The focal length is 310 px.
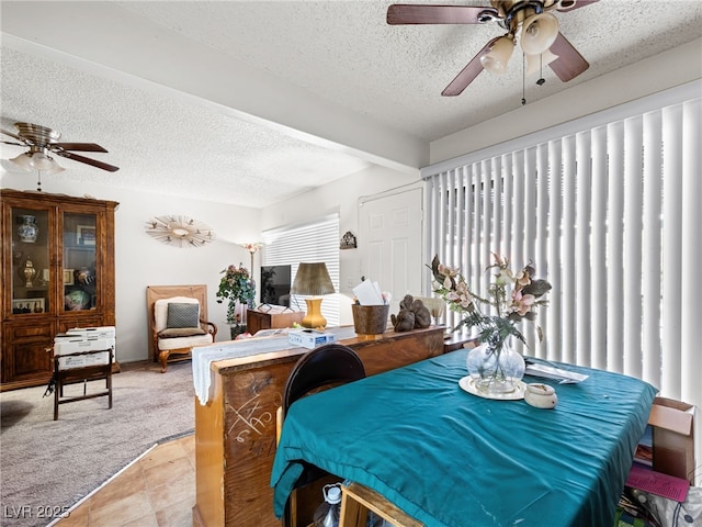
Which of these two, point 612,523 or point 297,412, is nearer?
point 612,523

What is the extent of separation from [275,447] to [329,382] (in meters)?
0.38

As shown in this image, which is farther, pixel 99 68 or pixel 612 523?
pixel 99 68

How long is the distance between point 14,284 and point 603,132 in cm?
584

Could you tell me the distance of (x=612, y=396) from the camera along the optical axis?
1.21 metres

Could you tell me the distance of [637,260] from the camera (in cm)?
189

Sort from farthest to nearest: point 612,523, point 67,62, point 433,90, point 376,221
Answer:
point 376,221
point 433,90
point 67,62
point 612,523

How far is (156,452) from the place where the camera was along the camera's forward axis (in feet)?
7.64

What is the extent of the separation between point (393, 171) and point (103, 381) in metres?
4.26

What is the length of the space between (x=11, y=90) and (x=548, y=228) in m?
3.87

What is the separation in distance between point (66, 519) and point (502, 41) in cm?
319

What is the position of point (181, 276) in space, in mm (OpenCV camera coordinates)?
(-2818, 210, 5215)

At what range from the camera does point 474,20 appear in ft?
4.33

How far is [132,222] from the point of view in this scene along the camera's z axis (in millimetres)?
4773

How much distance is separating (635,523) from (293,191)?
15.2ft

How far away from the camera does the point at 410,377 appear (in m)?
1.38

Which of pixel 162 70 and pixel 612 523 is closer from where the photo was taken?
pixel 612 523

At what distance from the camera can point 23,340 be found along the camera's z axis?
3.58 m

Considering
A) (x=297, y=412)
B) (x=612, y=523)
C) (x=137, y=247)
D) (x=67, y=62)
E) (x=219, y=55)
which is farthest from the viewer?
(x=137, y=247)

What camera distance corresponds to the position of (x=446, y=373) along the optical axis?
4.72ft

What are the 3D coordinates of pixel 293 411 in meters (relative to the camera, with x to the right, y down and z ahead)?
(-0.19, 0.49, 1.05)

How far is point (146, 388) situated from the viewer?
3.55 m

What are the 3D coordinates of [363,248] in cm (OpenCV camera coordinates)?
(15, -18, 373)
